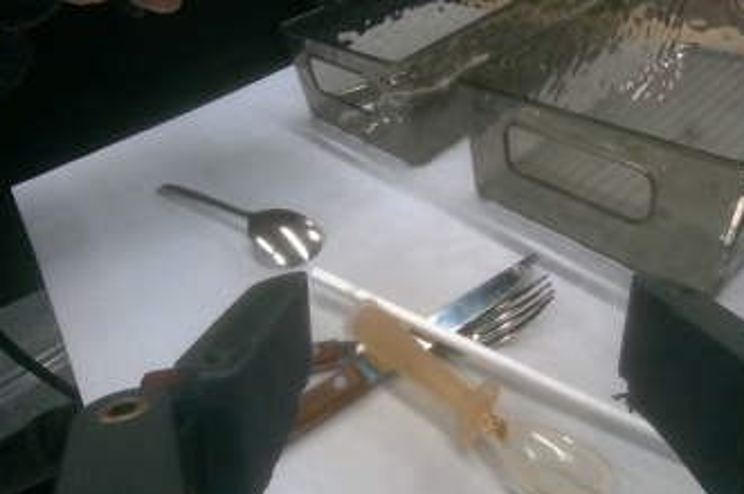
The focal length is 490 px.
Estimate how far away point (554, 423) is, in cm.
19.7
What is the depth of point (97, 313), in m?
0.293
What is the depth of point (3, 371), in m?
1.160
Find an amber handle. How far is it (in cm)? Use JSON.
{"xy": [324, 398], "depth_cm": 20.9}
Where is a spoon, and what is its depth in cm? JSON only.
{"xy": [560, 477], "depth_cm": 18.0}
